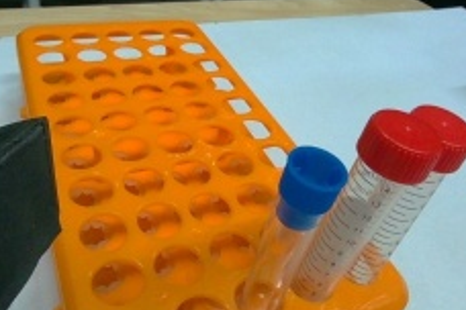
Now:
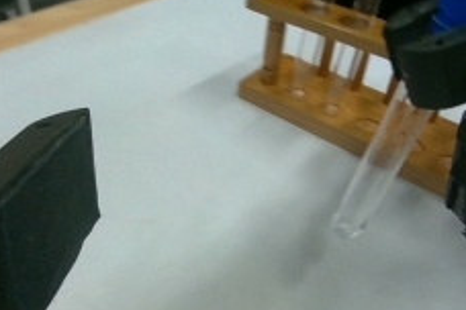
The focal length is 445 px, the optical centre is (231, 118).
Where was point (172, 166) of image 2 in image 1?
hidden
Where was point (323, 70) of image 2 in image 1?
out of view
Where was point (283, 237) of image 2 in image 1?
out of view
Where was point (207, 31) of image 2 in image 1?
[464, 48]
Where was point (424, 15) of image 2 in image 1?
moved
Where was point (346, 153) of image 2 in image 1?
out of view
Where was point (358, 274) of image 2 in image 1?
out of view
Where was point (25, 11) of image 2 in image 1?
out of view
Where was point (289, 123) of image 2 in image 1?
out of view
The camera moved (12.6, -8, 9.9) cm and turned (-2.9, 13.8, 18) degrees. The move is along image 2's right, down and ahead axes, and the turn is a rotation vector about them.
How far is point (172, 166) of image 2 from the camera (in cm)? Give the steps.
Match in image 1: hidden, so can't triangulate
Depth ≈ 29.3 cm
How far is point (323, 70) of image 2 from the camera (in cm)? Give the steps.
Match in image 1: out of view, so can't triangulate
Depth ≈ 36.3 cm
